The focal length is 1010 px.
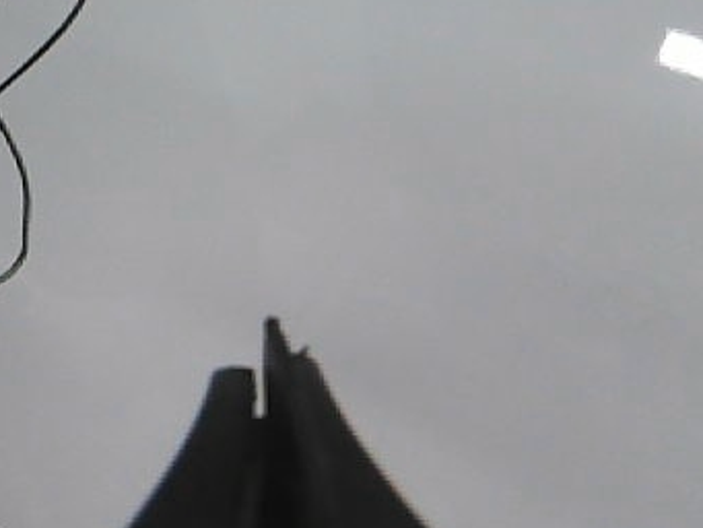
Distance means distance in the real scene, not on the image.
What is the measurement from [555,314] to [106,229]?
17.7 centimetres

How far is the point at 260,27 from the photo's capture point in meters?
0.373

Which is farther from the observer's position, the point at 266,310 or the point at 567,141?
the point at 266,310

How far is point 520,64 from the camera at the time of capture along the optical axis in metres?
0.342

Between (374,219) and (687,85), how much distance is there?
111 millimetres

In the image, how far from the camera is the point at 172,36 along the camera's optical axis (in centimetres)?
38.5

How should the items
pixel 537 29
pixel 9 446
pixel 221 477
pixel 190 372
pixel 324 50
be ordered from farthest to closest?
pixel 9 446 > pixel 190 372 > pixel 324 50 > pixel 537 29 > pixel 221 477

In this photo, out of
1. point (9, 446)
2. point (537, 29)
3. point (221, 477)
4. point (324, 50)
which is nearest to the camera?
point (221, 477)

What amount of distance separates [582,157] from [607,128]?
1.2 cm

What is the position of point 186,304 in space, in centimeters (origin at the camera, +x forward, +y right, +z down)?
(39.5, -6.4, 1.6)

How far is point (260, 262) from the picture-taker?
382 mm

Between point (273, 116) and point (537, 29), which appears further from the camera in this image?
point (273, 116)

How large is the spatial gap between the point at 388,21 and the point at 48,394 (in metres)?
0.209

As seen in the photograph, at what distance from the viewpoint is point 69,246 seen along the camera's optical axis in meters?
0.410

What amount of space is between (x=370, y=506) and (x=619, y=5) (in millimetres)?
278

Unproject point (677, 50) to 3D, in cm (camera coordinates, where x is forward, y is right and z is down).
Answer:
(32.7, 10.2, -6.7)

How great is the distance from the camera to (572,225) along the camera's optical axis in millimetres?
343

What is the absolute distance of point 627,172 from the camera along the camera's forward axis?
0.335 meters

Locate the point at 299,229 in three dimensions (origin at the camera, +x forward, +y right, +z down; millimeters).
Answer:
(376, -19, -12)

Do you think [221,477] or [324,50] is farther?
[324,50]

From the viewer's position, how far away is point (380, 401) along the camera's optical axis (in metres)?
0.373

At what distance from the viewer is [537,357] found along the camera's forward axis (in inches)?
13.85

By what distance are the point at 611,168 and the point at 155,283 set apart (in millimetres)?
177
